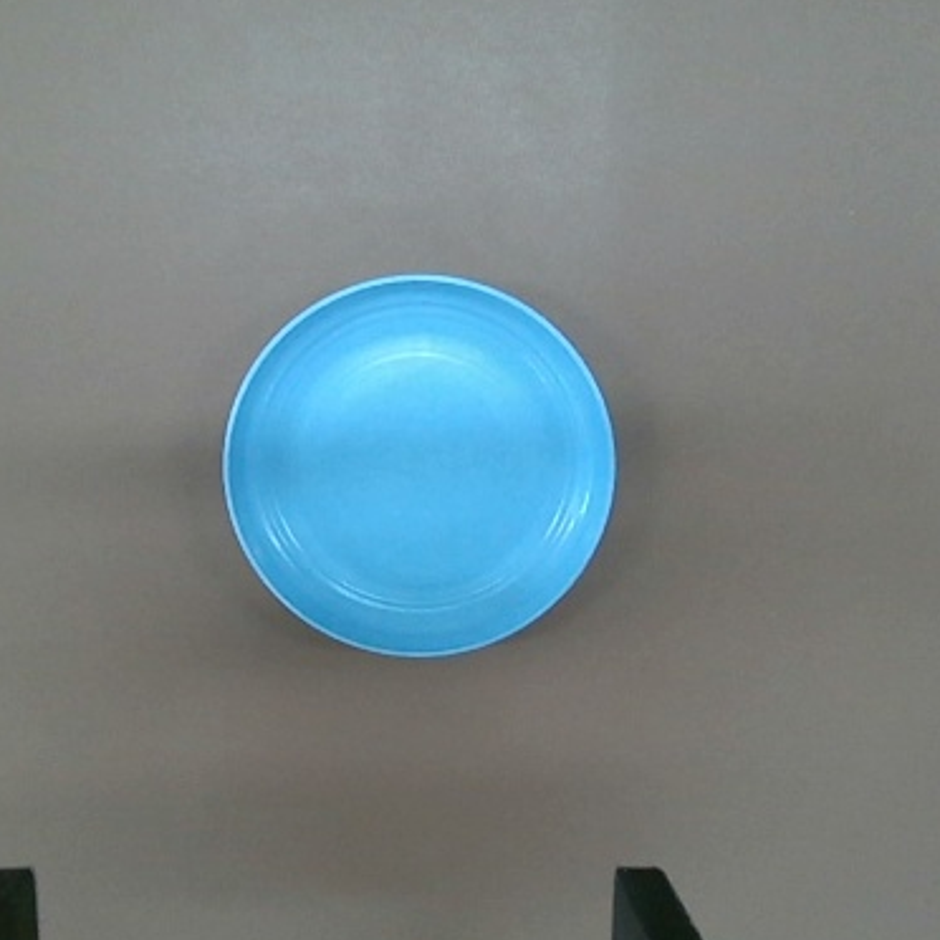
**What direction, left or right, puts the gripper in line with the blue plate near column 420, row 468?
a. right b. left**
a. right

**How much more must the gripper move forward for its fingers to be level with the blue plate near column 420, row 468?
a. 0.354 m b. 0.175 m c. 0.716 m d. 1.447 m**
a. 0.354 m

